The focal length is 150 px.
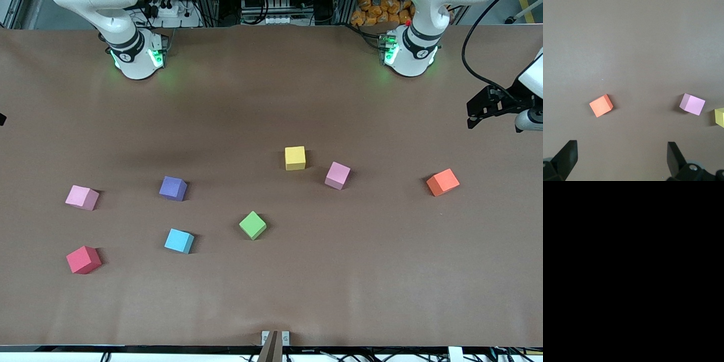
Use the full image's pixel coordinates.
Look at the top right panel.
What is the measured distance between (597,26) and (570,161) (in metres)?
0.559

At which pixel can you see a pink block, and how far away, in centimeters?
[692,103], 56.2 centimeters

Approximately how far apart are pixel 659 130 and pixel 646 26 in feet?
1.379

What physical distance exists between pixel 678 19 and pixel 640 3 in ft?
0.513

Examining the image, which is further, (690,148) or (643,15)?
(690,148)

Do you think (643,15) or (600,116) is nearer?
(643,15)

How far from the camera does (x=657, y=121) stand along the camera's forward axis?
635mm

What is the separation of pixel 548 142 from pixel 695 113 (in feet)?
2.021

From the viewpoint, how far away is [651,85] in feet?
2.028

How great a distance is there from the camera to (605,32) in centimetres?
59.4

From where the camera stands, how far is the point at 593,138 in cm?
64.4

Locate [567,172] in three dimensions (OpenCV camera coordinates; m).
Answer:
(-0.056, 0.069, 0.127)

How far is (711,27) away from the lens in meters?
0.592

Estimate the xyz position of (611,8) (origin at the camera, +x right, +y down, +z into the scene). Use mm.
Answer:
(-86, -316, 583)

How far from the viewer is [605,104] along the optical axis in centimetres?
56.8

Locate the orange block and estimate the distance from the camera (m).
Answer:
[601,105], 0.568 m

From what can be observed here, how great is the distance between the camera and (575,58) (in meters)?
0.605

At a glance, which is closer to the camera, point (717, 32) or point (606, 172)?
point (717, 32)

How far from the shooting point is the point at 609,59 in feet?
1.988
